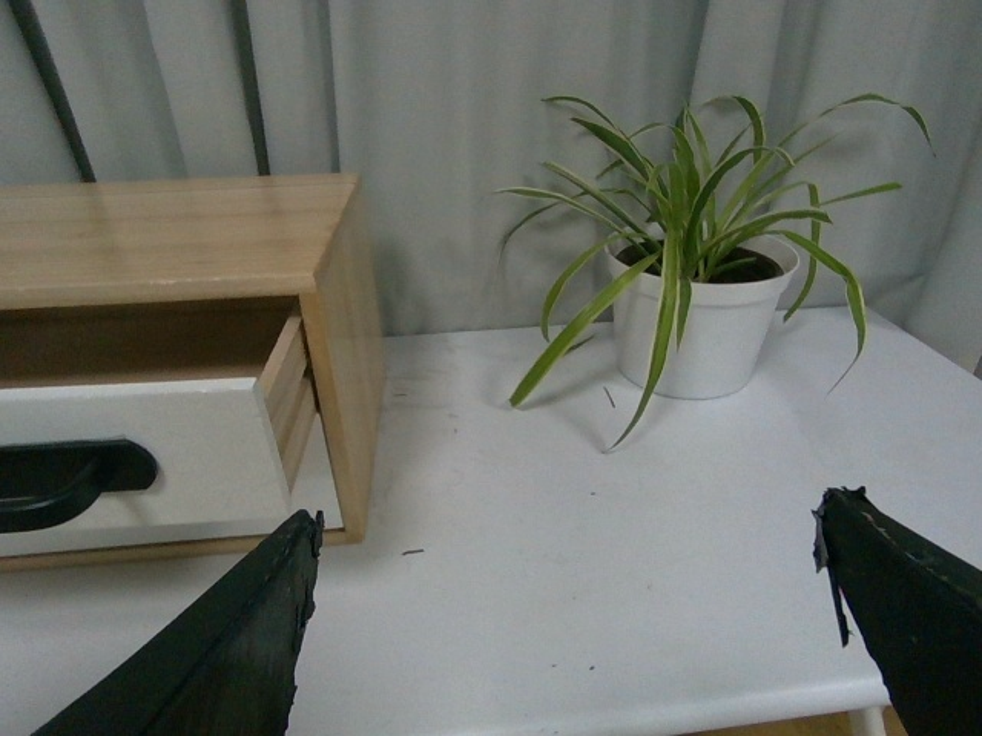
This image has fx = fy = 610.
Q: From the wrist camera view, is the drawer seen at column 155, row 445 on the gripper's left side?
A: yes
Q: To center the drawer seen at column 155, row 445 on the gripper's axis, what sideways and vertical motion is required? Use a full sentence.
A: To center the drawer seen at column 155, row 445 on the tool axis, the gripper moves 15.3 cm to the left and 8.7 cm down.
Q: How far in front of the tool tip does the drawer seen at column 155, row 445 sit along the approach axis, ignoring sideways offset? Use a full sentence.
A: To be level with the drawer seen at column 155, row 445, the gripper must still advance 13.5 cm.
